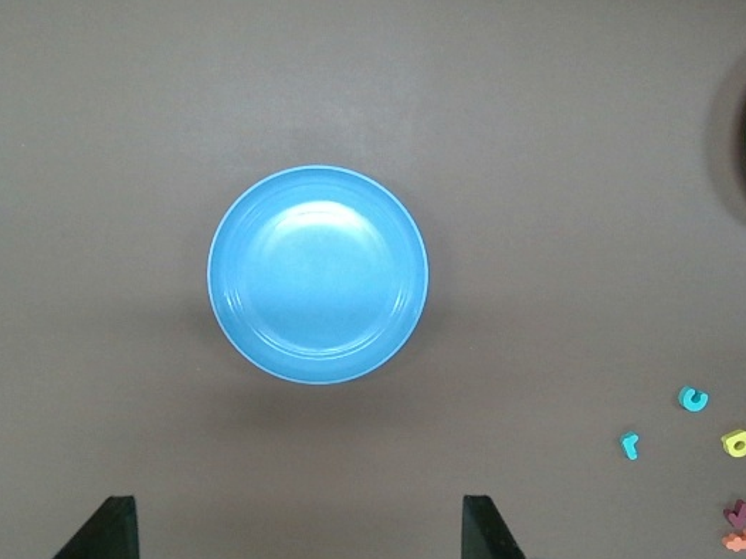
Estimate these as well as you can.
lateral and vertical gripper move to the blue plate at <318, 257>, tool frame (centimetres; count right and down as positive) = -1, -7
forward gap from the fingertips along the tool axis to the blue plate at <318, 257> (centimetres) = 35
